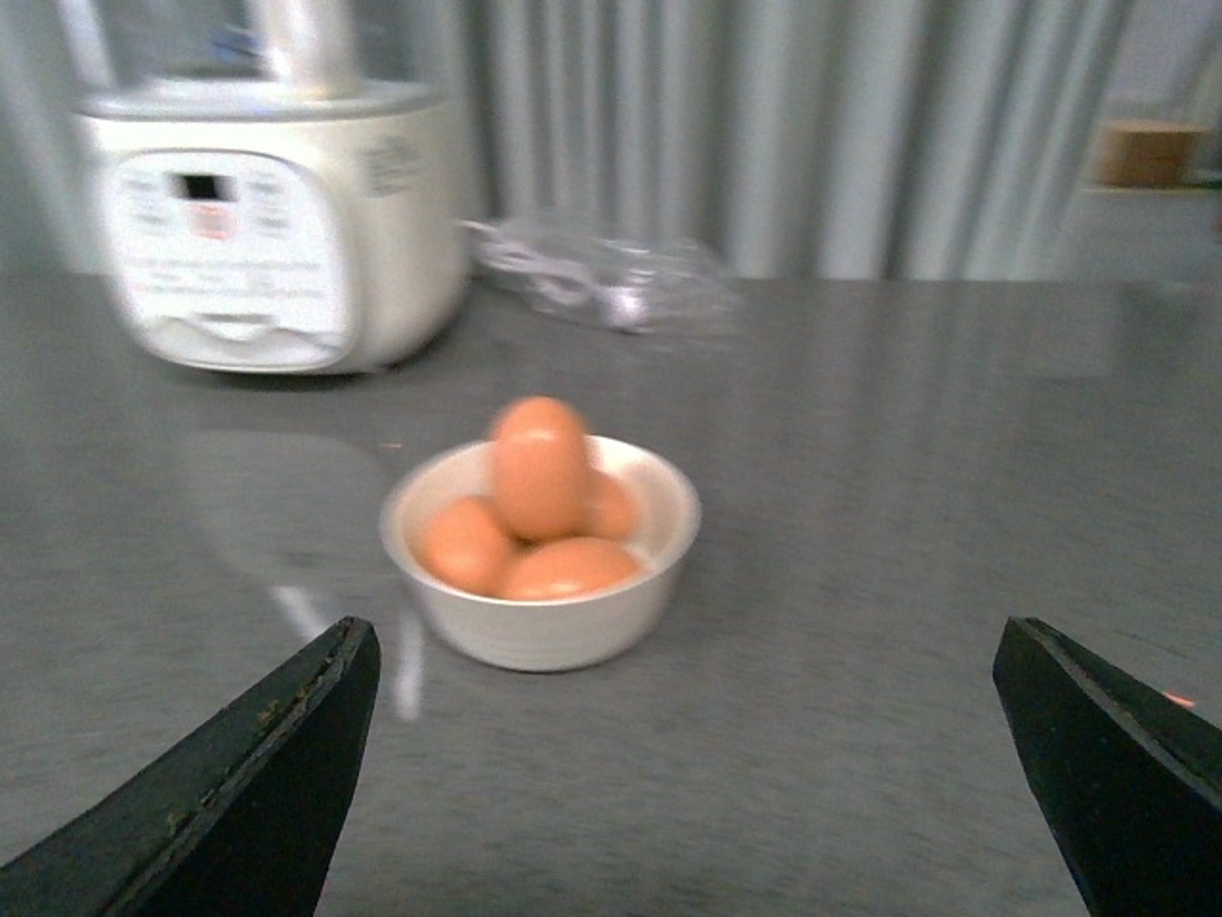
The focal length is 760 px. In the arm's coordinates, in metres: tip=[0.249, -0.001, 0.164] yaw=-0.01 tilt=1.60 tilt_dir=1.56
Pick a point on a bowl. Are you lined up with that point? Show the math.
Bowl: pixel (480, 627)
Where the gripper would land, going straight down: below the image
Gap right in the image ≈ -0.058 m
Gap up in the image ≈ 0.134 m
Image right, in the arm's axes = (cos(yaw), sin(yaw)) = (cos(-0.01), sin(-0.01)) = (1.000, -0.010)
Image up, in the arm's axes = (-sin(yaw), cos(yaw)) = (0.010, 1.000)
Move = gap right × image right + gap up × image up = -0.058 × (1.000, -0.010) + 0.134 × (0.010, 1.000) = (-0.057, 0.135) m
Target = tip + move = (0.249, -0.001) + (-0.057, 0.135) = (0.192, 0.134) m
Length of the move = √((-0.057)² + 0.135²) = 0.147 m
Lined up (within 0.02 m)? 0.147 ≥ 0.02, so no
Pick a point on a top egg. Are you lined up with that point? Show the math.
Top egg: pixel (539, 465)
Where the gripper would land, going straight down: below the image
Gap right in the image ≈ -0.038 m
Gap up in the image ≈ 0.175 m
Image right, in the arm's axes = (cos(yaw), sin(yaw)) = (cos(-0.01), sin(-0.01)) = (1.000, -0.010)
Image up, in the arm's axes = (-sin(yaw), cos(yaw)) = (0.010, 1.000)
Move = gap right × image right + gap up × image up = -0.038 × (1.000, -0.010) + 0.175 × (0.010, 1.000) = (-0.036, 0.175) m
Target = tip + move = (0.249, -0.001) + (-0.036, 0.175) = (0.213, 0.174) m
Length of the move = √((-0.036)² + 0.175²) = 0.179 m
Lined up (within 0.02 m)? 0.179 ≥ 0.02, so no
